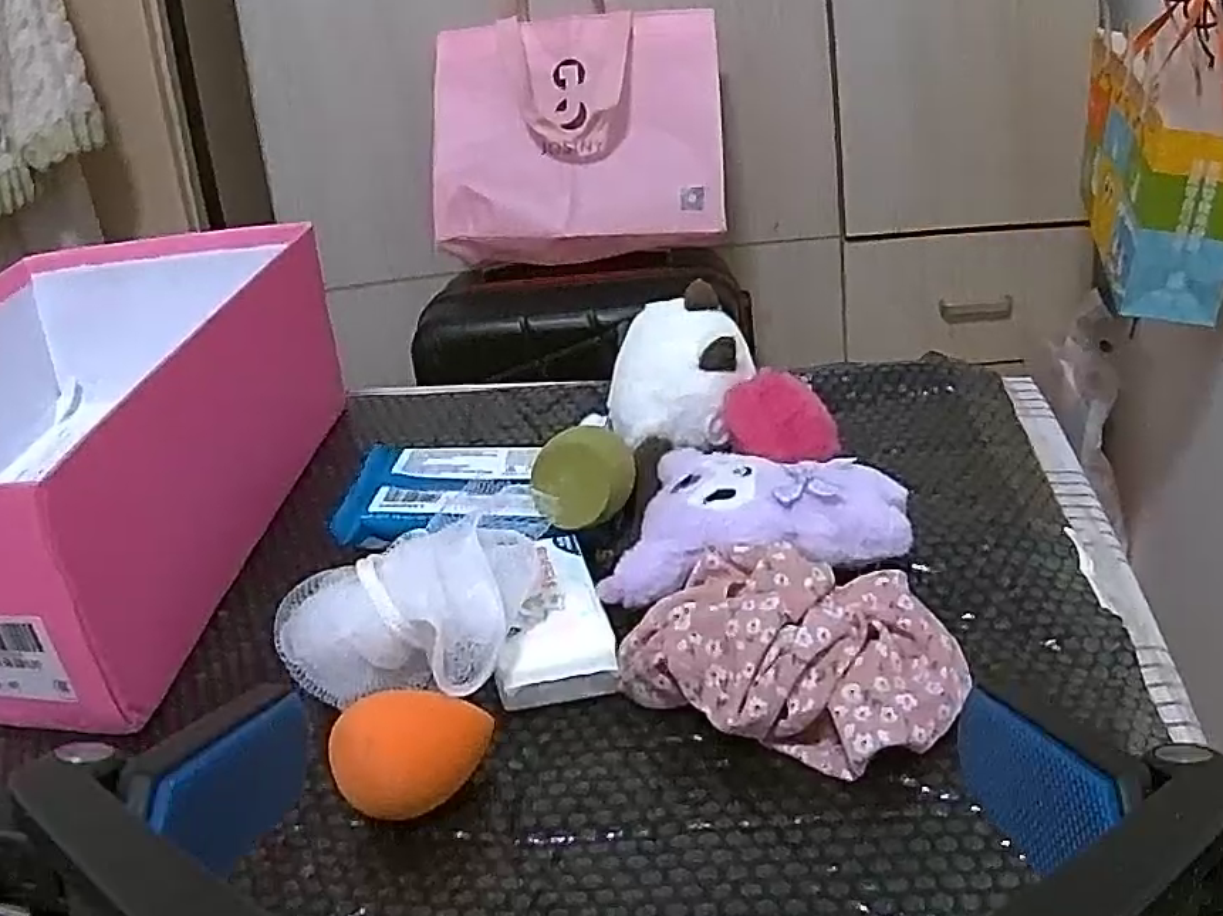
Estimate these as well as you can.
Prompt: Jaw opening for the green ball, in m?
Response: A gripper closing on the green ball needs an opening of about 0.043 m.

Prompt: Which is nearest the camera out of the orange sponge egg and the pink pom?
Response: Between the orange sponge egg and the pink pom, the one closer to the camera is the orange sponge egg.

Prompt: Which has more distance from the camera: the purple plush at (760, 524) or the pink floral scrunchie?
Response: Ranking the pink floral scrunchie and the purple plush at (760, 524) by depth, the farther comes out as the purple plush.

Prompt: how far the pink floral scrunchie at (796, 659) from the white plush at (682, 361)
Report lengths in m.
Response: The estimated distance from the white plush at (682, 361) to the pink floral scrunchie is 0.192 m.

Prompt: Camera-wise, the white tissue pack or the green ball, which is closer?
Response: Comparing the white tissue pack with the green ball, the nearer to the camera is the white tissue pack.

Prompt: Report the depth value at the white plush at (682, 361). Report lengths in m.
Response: The white plush at (682, 361) sits 0.469 m from the camera.

